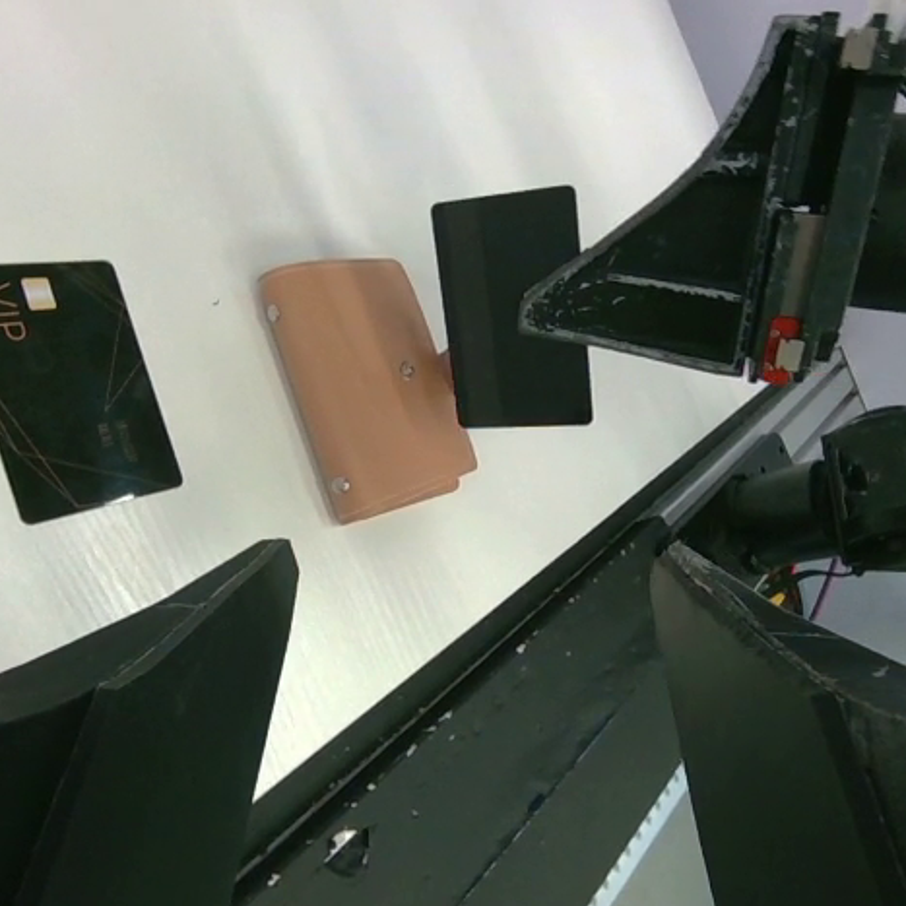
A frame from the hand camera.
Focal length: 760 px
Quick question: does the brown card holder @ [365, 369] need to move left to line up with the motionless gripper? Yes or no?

no

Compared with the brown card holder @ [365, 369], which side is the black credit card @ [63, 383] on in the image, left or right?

left

